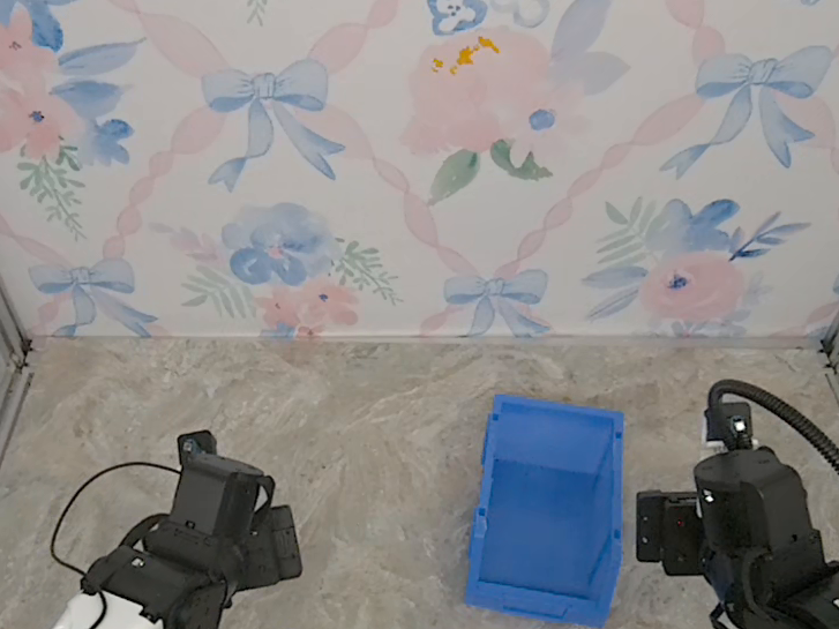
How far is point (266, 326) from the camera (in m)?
1.240
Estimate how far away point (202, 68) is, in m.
0.955
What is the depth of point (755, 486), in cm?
57.1
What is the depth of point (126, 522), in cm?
104.0
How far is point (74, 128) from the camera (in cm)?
100.3
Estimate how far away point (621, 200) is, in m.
1.085
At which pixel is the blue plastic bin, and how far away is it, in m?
(552, 491), 1.064 m
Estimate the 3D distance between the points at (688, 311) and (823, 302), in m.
0.189
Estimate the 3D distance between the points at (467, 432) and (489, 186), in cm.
31.2
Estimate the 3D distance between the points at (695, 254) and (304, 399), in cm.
55.7
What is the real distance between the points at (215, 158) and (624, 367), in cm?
61.2
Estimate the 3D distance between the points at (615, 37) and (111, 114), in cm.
57.0
